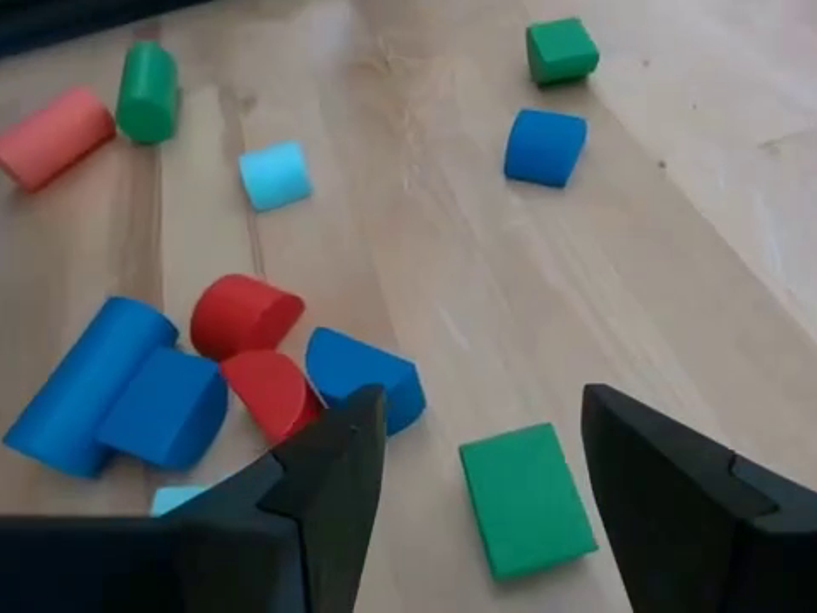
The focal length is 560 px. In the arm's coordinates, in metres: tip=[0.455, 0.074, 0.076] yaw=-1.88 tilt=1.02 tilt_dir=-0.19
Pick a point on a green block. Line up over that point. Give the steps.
Green block: pixel (526, 499)
Spot straight below the gripper: (507, 499)
Gap right in the image ≈ 0.005 m
Gap up in the image ≈ 0.000 m
Image right, in the arm's axes = (cos(yaw), sin(yaw)) = (cos(-1.88), sin(-1.88)) = (-0.304, -0.953)
Image up, in the arm's axes = (-sin(yaw), cos(yaw)) = (0.953, -0.304)
Move = gap right * image right + gap up * image up = 0.005 * (-0.304, -0.953) + 0.000 * (0.953, -0.304) = (-0.002, -0.005) m
Goal = tip + move = (0.455, 0.074) + (-0.002, -0.005) = (0.453, 0.069) m
Distance to move = sqrt((-0.002)^2 + (-0.005)^2) = 0.005 m
Lined up to begin with (within 0.02 m)? 0.005 < 0.02, so yes
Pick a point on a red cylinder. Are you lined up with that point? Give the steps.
Red cylinder: pixel (46, 138)
Spot straight below the gripper: (507, 499)
Gap right in the image ≈ -0.231 m
Gap up in the image ≈ 0.202 m
Image right, in the arm's axes = (cos(yaw), sin(yaw)) = (cos(-1.88), sin(-1.88)) = (-0.304, -0.953)
Image up, in the arm's axes = (-sin(yaw), cos(yaw)) = (0.953, -0.304)
Move = gap right * image right + gap up * image up = -0.231 * (-0.304, -0.953) + 0.202 * (0.953, -0.304) = (0.263, 0.159) m
Goal = tip + move = (0.455, 0.074) + (0.263, 0.159) = (0.718, 0.233) m
Distance to move = sqrt(0.263^2 + 0.159^2) = 0.307 m
Lined up (within 0.02 m)? 0.307 >= 0.02, so no
